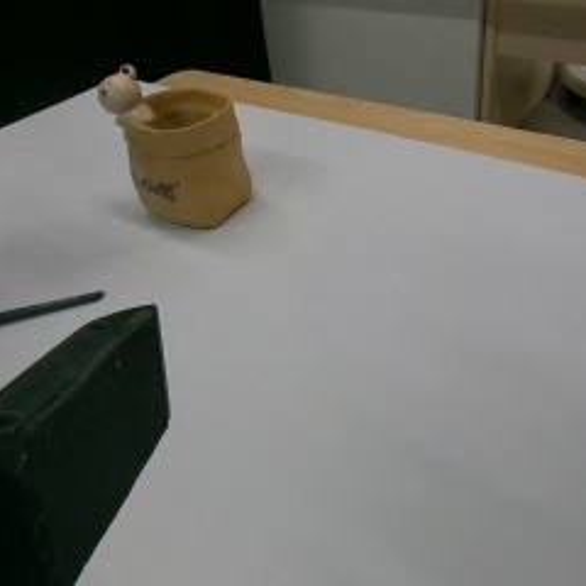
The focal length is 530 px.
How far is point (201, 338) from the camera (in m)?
0.296
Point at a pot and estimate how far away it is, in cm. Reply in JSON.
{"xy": [181, 159], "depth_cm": 34.2}
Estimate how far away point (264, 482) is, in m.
0.227
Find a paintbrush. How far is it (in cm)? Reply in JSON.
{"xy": [23, 316], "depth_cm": 32.1}
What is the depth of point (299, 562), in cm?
20.1
